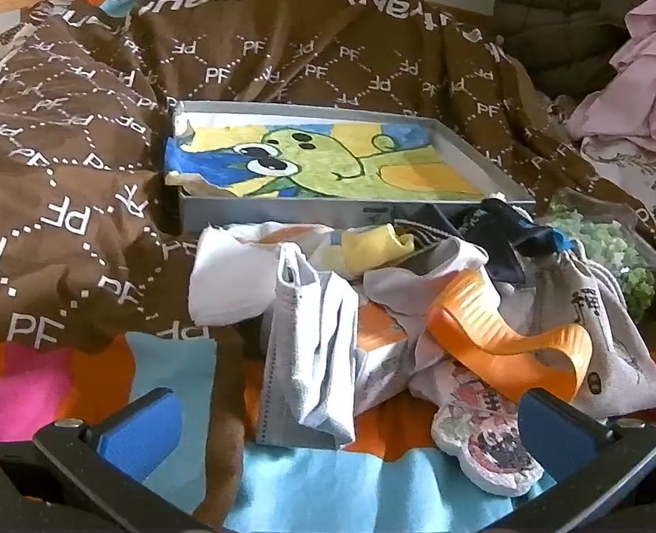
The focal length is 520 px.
In camera coordinates, the beige drawstring pouch located at <601, 337> has a depth of 291 mm.
From the lens, the brown PF-patterned blanket located at <17, 176> is about 313 mm away.
Of the grey face mask located at <305, 365> and the grey tray located at <344, 204>, the one with the larger depth is the grey tray.
The vector from the orange curled strap located at <511, 337> to the brown PF-patterned blanket located at <17, 176> has a length of 339 mm.
As far as I can tell, the orange curled strap located at <511, 337> is 284 mm from the camera.
Point <369, 40> and the grey face mask located at <305, 365> sit about 703 mm from each other.
Point <647, 474> is at a depth of 74 mm.
Point <588, 267> lies at a distance from the beige drawstring pouch located at <601, 337> of about 78 mm.
